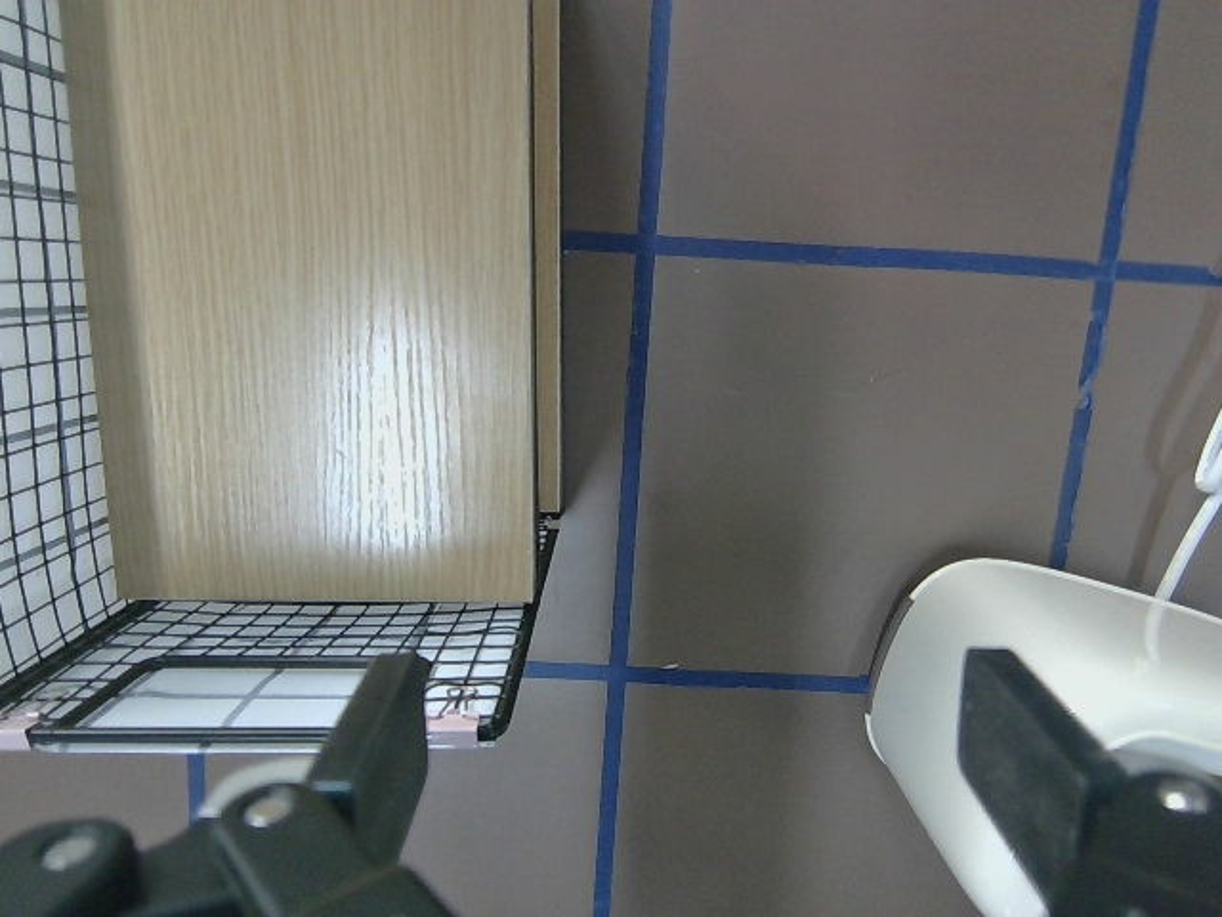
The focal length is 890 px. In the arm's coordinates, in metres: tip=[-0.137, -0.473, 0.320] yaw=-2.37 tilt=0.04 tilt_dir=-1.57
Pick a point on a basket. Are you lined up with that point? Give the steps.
Basket: at (50, 440)
Going straight down, the gripper lands at: (644, 422)
Offset right in the image ~ -0.241 m
Offset up in the image ~ 0.015 m (as if seen from straight overhead; perspective puts the point's pixel below the landing spot)
Image right, in the arm's axes = (cos(yaw), sin(yaw)) = (cos(-2.37), sin(-2.37)) = (-0.717, -0.697)
Image up, in the arm's axes = (-sin(yaw), cos(yaw)) = (0.697, -0.717)
Move = offset right * image right + offset up * image up = -0.241 * (-0.717, -0.697) + 0.015 * (0.697, -0.717) = (0.183, 0.157) m
New position = tip + move = (-0.137, -0.473) + (0.183, 0.157) = (0.046, -0.316) m
Length of the move = sqrt(0.183**2 + 0.157**2) = 0.241 m
Lined up (within 0.02 m)? 0.241 >= 0.02, so no
